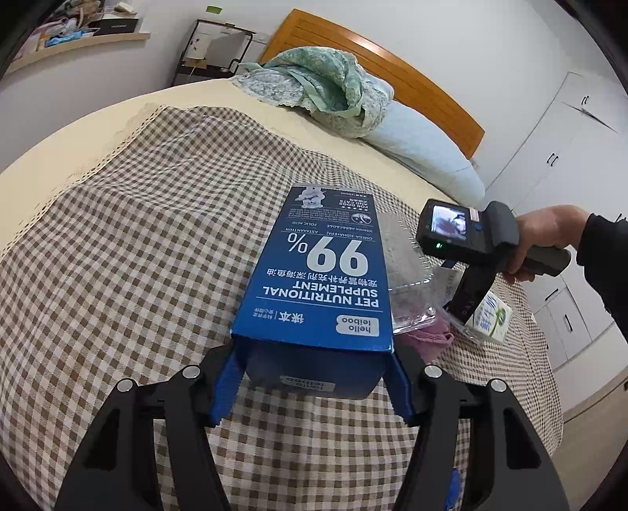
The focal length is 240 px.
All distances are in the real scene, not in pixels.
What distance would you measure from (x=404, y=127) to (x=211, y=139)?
0.92m

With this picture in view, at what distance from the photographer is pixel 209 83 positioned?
0.60m

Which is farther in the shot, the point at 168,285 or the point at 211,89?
the point at 211,89

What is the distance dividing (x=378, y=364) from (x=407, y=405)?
2.2cm

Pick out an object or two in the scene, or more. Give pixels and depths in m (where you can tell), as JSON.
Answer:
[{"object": "pale pillow", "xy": [424, 153], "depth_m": 0.925}, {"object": "pink cloth", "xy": [427, 334], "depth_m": 0.195}, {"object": "blue bottle cap", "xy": [453, 488]}, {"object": "wooden headboard", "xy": [392, 70], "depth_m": 1.106}, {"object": "clear plastic container", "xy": [408, 271]}, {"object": "blue pet-supplement box", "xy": [322, 275], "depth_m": 0.103}]

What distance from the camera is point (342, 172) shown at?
0.49 metres

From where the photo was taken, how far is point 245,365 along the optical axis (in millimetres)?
96

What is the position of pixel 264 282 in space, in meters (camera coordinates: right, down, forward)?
(-0.020, 0.007, 0.099)

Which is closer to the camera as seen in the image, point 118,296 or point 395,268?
point 118,296

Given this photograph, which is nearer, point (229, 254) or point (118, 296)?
point (118, 296)

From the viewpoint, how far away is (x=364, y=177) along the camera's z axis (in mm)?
574

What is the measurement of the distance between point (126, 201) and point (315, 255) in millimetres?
197

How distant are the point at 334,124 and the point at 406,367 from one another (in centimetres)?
84.9

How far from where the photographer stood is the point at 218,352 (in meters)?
0.09

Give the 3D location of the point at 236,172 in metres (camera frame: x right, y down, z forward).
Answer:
(-0.097, -0.118, 0.284)

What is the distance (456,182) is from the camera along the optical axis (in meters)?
0.99

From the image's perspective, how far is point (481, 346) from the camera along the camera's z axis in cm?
34.5

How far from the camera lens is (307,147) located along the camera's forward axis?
52.3 centimetres
